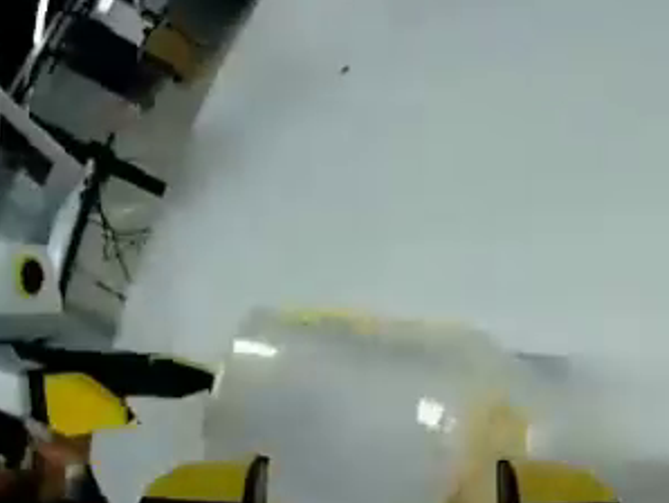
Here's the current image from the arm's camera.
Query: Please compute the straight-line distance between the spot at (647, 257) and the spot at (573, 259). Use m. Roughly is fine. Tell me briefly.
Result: ~0.04 metres
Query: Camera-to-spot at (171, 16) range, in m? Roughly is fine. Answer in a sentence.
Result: The depth is 4.41 metres.
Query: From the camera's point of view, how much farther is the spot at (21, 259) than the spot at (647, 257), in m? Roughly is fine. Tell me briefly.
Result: 0.08 metres, approximately.
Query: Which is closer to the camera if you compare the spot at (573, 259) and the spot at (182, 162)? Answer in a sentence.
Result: The spot at (573, 259) is closer.
